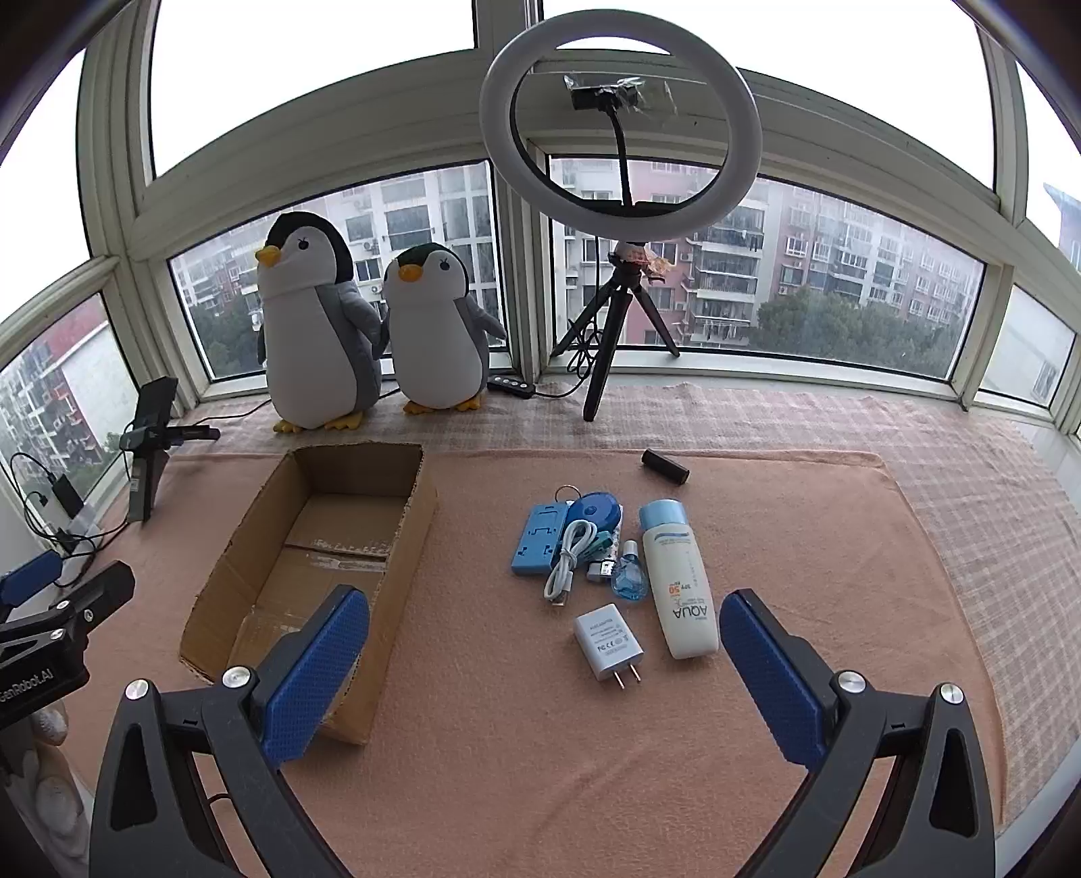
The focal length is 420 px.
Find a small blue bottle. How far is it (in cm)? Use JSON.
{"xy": [630, 577], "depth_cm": 31.5}
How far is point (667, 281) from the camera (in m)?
0.535
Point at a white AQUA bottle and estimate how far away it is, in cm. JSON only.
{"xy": [679, 580], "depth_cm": 29.9}
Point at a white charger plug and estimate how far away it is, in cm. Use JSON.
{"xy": [608, 641], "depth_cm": 27.1}
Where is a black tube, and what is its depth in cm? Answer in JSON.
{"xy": [666, 465], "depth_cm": 41.7}
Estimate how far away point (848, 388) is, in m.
0.558
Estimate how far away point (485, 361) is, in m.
0.516
